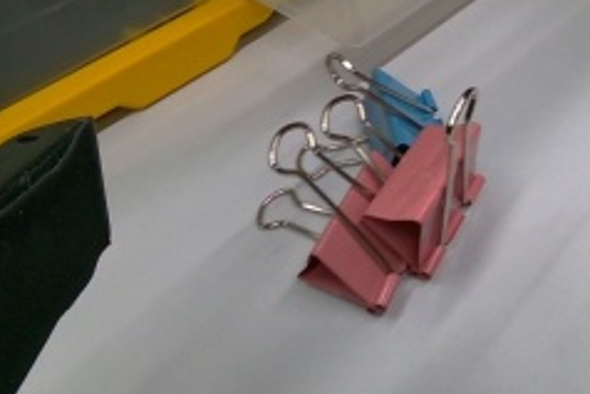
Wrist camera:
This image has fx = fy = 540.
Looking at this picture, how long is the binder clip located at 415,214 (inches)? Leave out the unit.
1.9

